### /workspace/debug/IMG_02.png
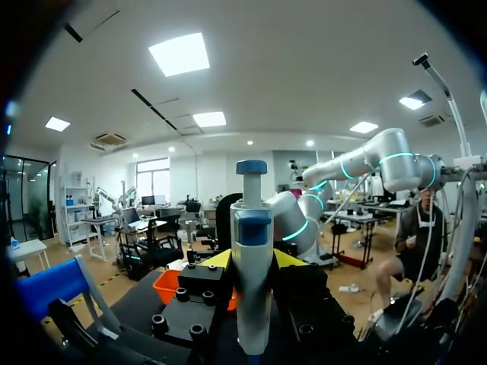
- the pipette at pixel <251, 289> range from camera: 0.1 meters
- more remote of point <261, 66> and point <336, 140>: point <336, 140>
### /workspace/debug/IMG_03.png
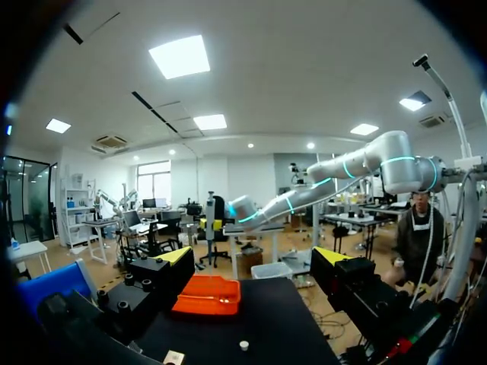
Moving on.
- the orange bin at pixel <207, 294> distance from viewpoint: 0.5 meters
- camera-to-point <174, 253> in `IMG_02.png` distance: 1.5 meters
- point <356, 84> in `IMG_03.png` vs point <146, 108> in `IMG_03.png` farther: point <146, 108> in `IMG_03.png`
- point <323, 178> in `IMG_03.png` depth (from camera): 0.7 meters
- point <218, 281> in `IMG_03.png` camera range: 0.5 meters
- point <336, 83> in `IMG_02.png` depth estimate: 1.7 meters
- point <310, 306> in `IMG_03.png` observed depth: 1.2 meters
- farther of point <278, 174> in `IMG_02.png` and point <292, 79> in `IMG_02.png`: point <278, 174> in `IMG_02.png`
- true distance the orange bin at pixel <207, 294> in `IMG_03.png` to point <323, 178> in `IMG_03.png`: 0.7 meters
